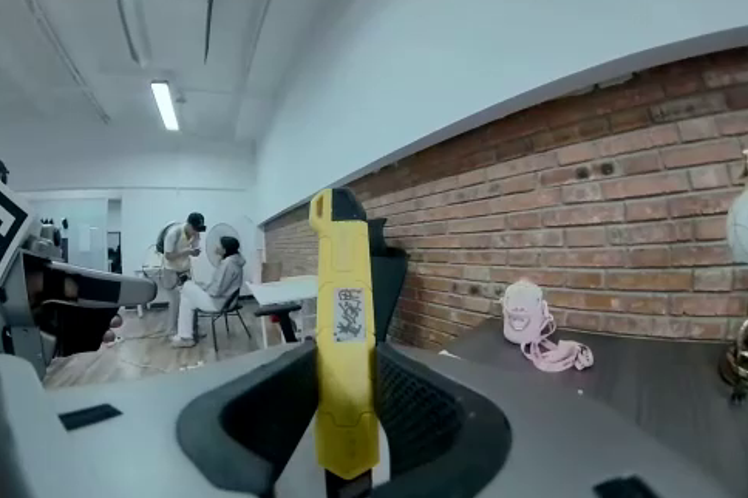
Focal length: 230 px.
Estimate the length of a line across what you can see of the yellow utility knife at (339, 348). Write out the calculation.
Actual size ~ 2.6 cm
Edges: (317, 349), (375, 347)
Size in pixels = sqrt((375 - 317)**2 + (349 - 347)**2) = 58 px
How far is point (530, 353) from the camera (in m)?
0.43
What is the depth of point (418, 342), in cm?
101.1
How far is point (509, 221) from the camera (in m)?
0.68
